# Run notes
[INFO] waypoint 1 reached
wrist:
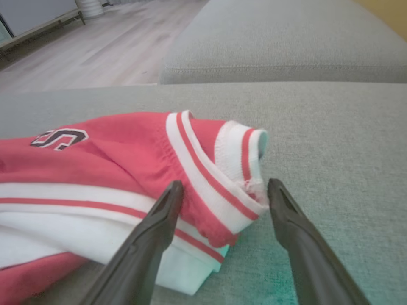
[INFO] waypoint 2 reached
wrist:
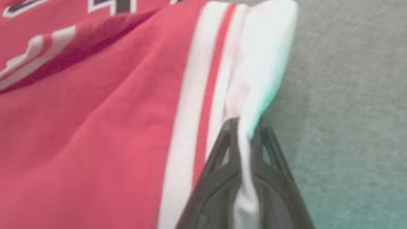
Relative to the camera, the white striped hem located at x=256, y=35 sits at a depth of 4.2 inches.
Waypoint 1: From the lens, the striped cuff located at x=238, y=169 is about 3.9 inches away.
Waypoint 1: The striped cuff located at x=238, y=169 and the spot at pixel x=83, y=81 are 59.0 inches apart.
